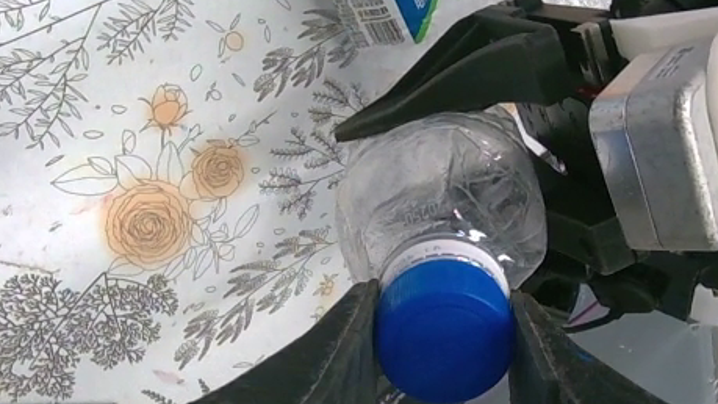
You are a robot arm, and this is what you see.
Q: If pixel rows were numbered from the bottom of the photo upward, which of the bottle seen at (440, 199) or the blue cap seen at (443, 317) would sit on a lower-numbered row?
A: the blue cap
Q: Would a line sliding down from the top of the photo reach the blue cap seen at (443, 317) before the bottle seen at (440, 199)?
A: no
